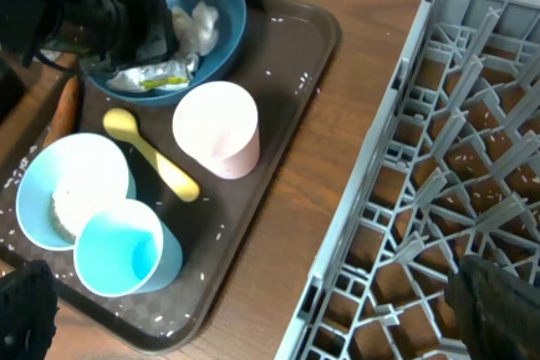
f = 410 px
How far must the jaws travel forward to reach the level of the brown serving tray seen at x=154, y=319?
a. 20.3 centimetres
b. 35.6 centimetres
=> a
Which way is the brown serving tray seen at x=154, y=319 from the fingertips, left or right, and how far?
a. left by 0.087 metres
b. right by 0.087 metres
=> a
